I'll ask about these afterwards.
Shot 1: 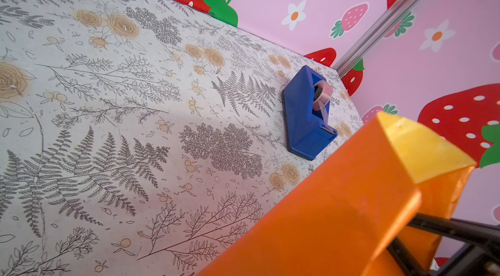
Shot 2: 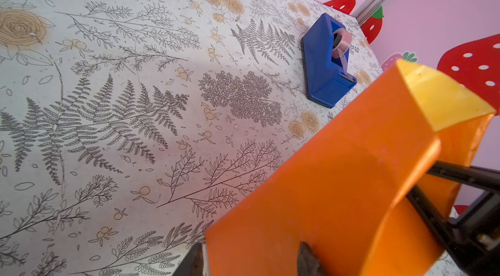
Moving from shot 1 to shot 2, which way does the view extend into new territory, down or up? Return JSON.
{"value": "down"}
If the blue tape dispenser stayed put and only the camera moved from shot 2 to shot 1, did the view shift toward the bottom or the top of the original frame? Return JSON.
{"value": "the top"}
